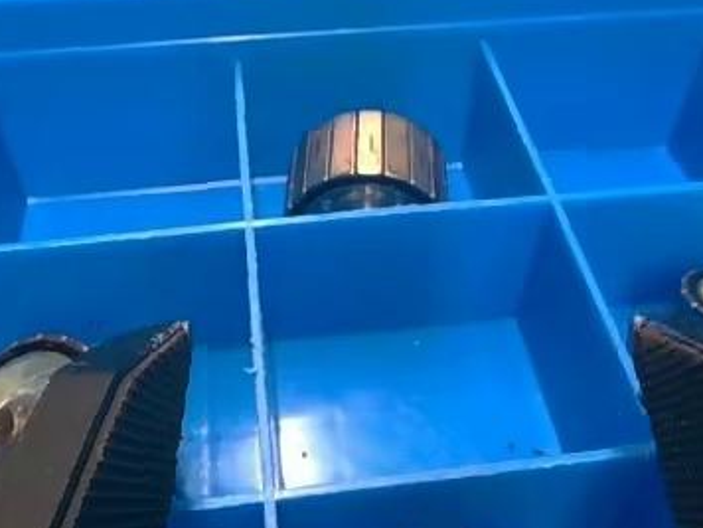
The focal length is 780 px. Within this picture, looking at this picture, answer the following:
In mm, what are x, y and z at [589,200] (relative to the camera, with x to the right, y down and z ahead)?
(44, -12, 146)

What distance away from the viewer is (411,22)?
164 mm

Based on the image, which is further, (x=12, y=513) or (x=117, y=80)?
(x=117, y=80)

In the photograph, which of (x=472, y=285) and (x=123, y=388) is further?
(x=472, y=285)

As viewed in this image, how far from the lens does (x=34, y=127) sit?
0.164 m

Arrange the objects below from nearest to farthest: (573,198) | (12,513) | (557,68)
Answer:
(12,513) → (573,198) → (557,68)

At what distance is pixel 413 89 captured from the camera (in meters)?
0.175

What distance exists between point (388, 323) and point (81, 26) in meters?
0.085

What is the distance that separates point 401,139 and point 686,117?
0.081 metres

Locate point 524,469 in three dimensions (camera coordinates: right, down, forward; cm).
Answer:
(2.4, 2.9, 11.2)

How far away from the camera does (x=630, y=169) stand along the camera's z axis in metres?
0.198

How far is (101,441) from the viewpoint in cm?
7.2

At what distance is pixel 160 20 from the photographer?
15.2cm

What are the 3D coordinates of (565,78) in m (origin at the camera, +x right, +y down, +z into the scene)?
(0.049, -0.043, 0.181)

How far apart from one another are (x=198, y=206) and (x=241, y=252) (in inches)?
1.81

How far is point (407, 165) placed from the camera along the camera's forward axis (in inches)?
6.02

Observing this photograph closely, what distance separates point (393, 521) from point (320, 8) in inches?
3.89

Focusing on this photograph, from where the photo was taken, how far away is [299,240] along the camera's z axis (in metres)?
0.141

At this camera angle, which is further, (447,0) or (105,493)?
(447,0)

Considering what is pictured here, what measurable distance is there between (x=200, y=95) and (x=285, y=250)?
45mm

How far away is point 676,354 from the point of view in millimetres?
95

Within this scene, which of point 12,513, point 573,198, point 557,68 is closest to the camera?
point 12,513

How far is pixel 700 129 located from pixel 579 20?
4.4 centimetres
